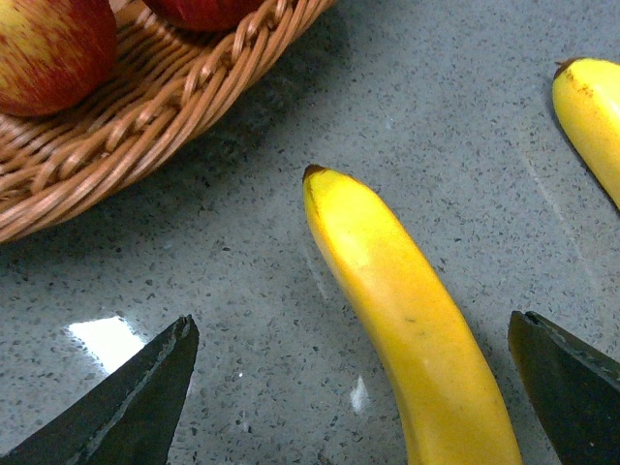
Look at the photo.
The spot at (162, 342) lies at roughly 3 inches from the camera.
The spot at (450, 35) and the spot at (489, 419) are 9 inches apart.
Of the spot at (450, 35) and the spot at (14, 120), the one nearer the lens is the spot at (14, 120).
